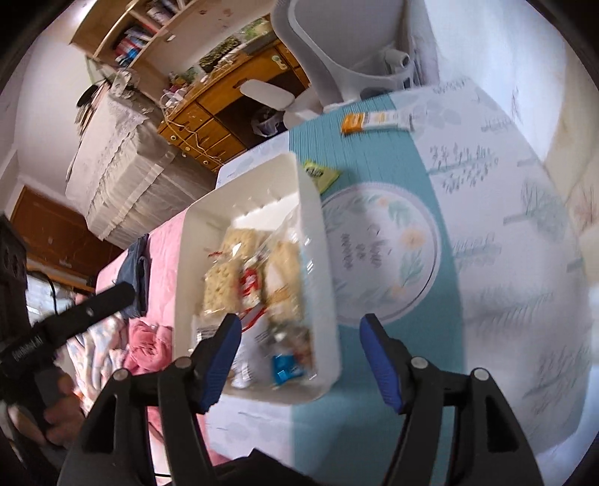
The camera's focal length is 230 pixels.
Of the spot at column 339, row 348 and the spot at column 350, row 143, the one sitting further away is the spot at column 350, row 143.
The distance from the camera to the white plastic bin seen at column 246, row 190 is 37 cm.
The spot at column 277, row 133 appears at a camera distance of 138 cm.
The distance from the spot at column 328, row 273 to the small blue pack seen at column 286, row 368 is 13 cm.
The white plastic bin seen at column 246, row 190 and the green packet seen at column 320, row 173 are 13 cm apart.
